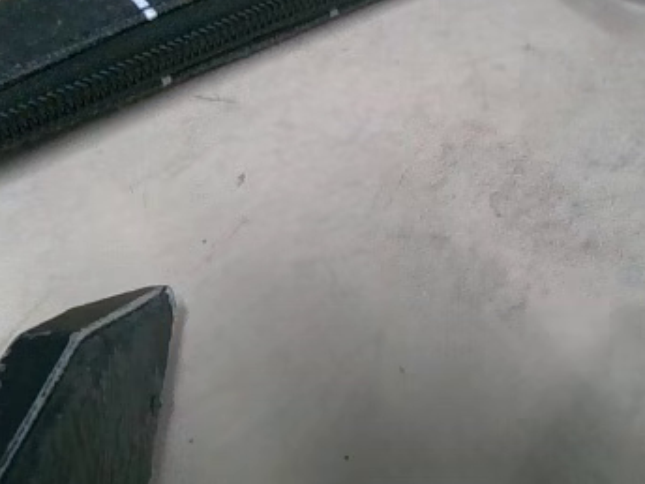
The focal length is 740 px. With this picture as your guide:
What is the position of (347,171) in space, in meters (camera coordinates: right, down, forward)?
(0.004, -0.012, 0.126)

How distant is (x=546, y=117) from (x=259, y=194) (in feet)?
0.17

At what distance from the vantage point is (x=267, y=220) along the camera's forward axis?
12.0 cm

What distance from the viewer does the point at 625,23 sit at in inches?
5.72

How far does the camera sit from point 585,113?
130 millimetres

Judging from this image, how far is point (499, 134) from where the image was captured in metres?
0.13

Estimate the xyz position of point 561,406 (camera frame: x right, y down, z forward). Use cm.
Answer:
(3.2, 2.2, 9.6)

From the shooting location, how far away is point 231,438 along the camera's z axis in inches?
3.83

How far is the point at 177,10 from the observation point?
13.2 cm

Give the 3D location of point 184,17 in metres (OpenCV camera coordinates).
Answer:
(-0.024, -0.039, 0.132)

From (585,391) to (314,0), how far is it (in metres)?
0.09

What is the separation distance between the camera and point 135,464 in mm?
83

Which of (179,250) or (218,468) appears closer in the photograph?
(218,468)

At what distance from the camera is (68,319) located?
81 millimetres

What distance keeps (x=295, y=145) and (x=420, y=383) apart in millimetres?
50

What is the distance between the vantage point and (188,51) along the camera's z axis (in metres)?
0.13

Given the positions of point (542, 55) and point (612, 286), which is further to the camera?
point (542, 55)

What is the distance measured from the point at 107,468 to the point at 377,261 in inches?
2.07

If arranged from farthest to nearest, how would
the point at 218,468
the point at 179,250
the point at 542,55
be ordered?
the point at 542,55
the point at 179,250
the point at 218,468

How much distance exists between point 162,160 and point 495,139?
58 mm

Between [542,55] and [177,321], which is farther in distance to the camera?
[542,55]

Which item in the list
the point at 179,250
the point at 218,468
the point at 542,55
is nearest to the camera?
the point at 218,468
